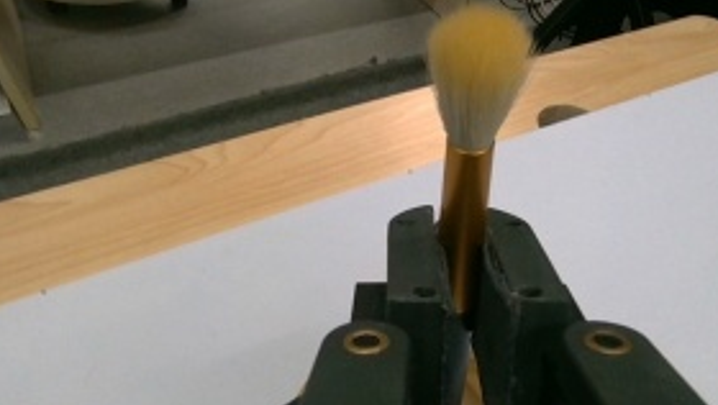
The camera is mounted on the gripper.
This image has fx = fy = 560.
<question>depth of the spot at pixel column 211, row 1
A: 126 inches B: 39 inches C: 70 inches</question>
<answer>C</answer>
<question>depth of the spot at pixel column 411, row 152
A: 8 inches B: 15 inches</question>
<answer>B</answer>
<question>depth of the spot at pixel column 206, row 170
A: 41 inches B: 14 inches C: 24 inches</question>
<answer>B</answer>
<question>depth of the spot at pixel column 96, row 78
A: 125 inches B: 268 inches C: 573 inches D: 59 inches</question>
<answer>D</answer>
